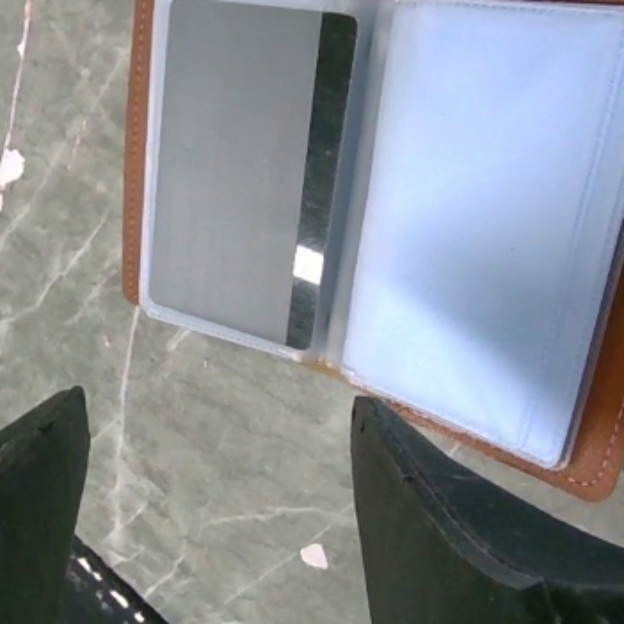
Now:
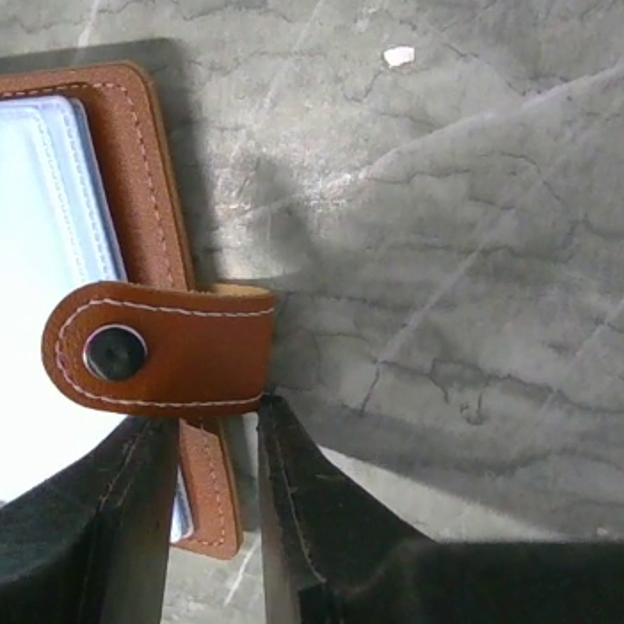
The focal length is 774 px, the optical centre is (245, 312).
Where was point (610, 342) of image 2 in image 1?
out of view
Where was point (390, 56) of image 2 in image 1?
out of view
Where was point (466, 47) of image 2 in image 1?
out of view
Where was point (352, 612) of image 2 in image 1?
on the gripper
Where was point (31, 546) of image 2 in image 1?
on the gripper
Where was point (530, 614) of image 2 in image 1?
on the gripper
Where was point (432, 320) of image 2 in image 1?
out of view
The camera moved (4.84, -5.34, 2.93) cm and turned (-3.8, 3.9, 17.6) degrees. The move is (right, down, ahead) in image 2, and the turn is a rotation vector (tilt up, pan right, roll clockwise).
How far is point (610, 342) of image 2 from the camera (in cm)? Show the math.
In image 1: out of view, so can't triangulate
Depth by eye ≈ 11.6 cm
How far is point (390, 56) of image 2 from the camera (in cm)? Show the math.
In image 1: out of view, so can't triangulate
Depth by eye ≈ 11.3 cm
